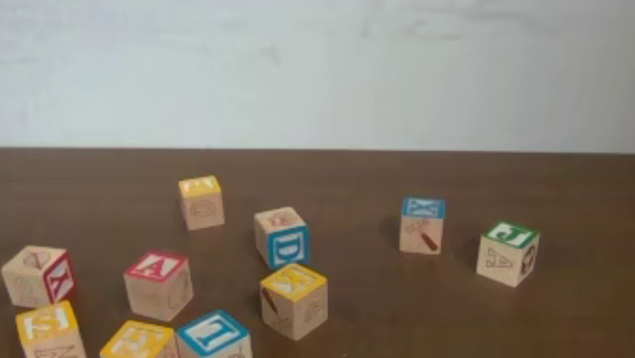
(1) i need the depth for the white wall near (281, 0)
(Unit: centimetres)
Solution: 57.9 cm.
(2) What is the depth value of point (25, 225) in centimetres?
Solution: 50.8 cm.
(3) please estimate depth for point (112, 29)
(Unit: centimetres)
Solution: 60.3 cm.
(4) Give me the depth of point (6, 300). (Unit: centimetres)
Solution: 41.2 cm.
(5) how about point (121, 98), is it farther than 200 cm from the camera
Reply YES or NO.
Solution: NO.
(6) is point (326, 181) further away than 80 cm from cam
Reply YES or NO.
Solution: NO.
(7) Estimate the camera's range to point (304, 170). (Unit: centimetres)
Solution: 59.4 cm.
